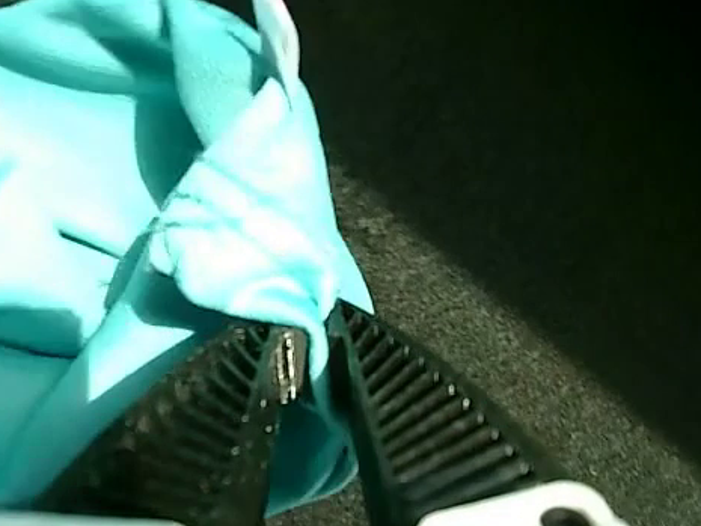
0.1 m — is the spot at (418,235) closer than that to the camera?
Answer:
no
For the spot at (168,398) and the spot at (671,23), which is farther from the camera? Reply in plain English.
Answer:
The farther one is the spot at (671,23).
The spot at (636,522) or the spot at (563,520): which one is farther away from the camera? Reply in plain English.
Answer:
The spot at (636,522) is the more distant one.
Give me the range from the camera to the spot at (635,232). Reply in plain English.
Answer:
Estimated at 0.208 m.
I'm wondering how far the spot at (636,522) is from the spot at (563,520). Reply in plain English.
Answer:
That's roughly 0.150 m.
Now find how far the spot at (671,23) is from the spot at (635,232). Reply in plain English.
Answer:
Around 0.069 m.
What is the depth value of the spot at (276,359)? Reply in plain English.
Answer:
0.117 m.
